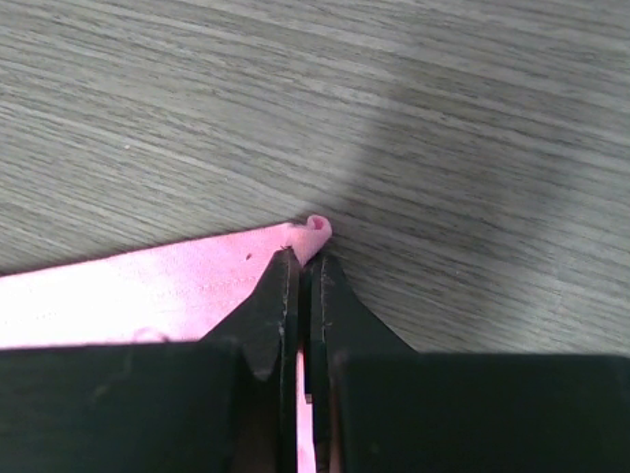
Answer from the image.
- How far away from the viewer does the surface at 145,334 sit, in centimeters? A rough figure will do. Return JSON.
- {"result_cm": 17}
- Looking at this photo, what's the depth of the surface at 66,89, in centimeters? A rough figure will do. Return JSON.
- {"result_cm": 16}
- Find the depth of the surface at 320,186. Give it in centimeters. A rough figure will do. Return JSON.
- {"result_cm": 15}
- how far away is the surface at 286,212 from the camera in this shot
Give it in centimeters. A rough figure will do. Return JSON.
- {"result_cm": 15}
- I need to know: is the surface at 272,28 over 10 centimeters from the camera? Return JSON.
- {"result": true}
- How far away does the surface at 289,263 sit from the point where this was shot, in centimeters? A rough figure will do. Return JSON.
- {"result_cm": 13}
- Camera-to-surface at 444,300 range, in centimeters? A rough figure will do. Return JSON.
- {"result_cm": 15}
- Distance, the surface at 444,300 to the surface at 66,89, in centimeters? A rough figure will do. Return JSON.
- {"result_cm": 13}
